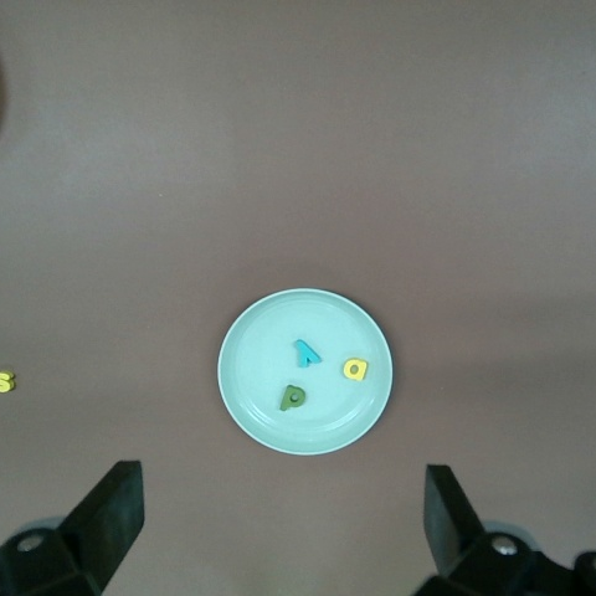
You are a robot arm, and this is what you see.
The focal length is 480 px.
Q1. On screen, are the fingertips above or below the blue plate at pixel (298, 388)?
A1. Below.

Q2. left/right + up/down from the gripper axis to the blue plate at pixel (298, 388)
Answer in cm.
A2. Left 1.0 cm / down 9.1 cm.

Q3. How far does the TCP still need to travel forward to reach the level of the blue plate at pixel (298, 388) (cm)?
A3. 39.7 cm.

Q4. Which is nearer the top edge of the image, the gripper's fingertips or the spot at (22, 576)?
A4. The gripper's fingertips.

